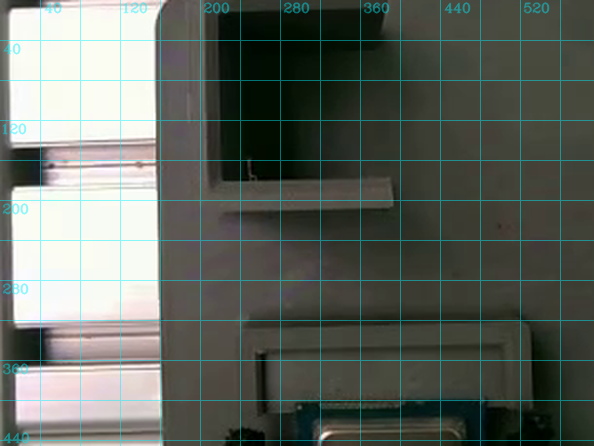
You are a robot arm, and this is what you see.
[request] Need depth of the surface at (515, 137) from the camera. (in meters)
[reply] 0.162
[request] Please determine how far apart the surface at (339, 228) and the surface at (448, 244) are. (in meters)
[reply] 0.023
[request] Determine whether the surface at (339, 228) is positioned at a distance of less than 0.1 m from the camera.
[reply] No.
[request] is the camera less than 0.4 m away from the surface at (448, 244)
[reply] Yes.
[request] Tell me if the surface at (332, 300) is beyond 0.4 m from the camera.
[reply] No.
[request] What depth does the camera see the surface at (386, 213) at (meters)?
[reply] 0.164
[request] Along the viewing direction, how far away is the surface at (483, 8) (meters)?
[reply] 0.161
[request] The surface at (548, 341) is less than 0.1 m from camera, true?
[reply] No.
